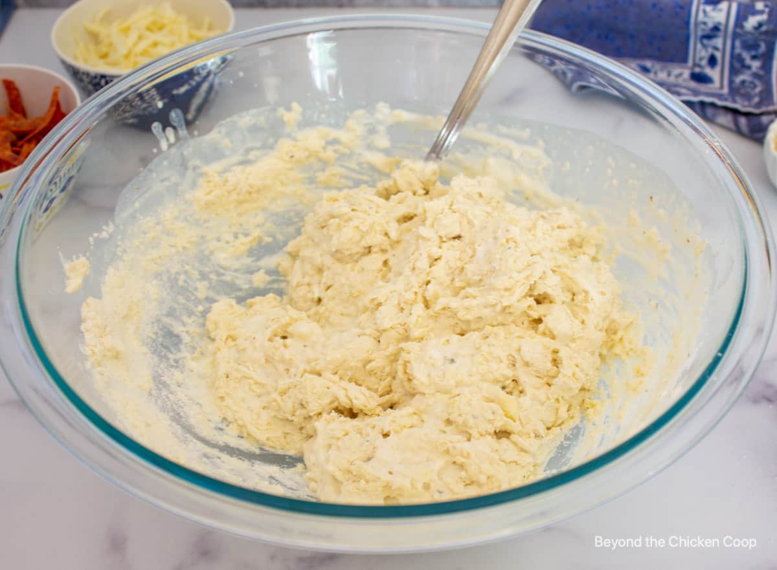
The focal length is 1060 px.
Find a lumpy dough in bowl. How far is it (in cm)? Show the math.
Position in the image: (357, 317)
Opposite edges: (90, 298), (664, 359)
Size in pixels = √((664 - 90)² + (359 - 298)²) = 577 px
True size ≈ 20.5 cm
Depth = focal length × true size / size in pixels = 1060 × 20.5 / 577 = 37.7 cm
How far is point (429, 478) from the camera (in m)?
0.332
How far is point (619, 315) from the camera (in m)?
0.374
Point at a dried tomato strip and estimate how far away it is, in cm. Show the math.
Position in the image: (47, 119)
Opposite edges: (23, 143), (58, 85)
Size in pixels = √((58 - 23)² + (143 - 85)²) = 68 px
True size ≈ 2.8 cm
Depth = focal length × true size / size in pixels = 1060 × 2.8 / 68 = 43.6 cm
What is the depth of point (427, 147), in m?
0.432
